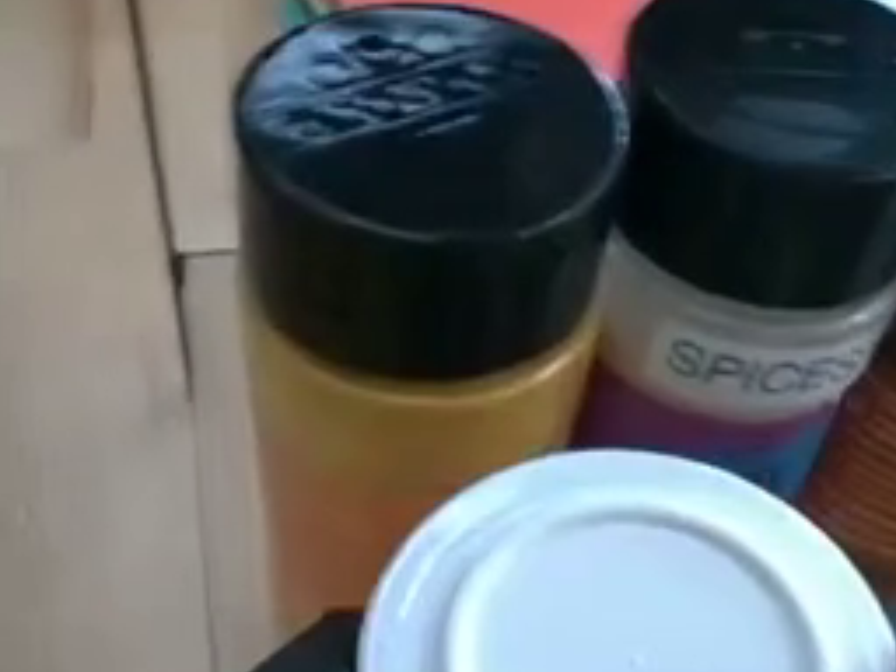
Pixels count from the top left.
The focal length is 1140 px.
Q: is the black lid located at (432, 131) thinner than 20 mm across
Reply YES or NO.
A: NO
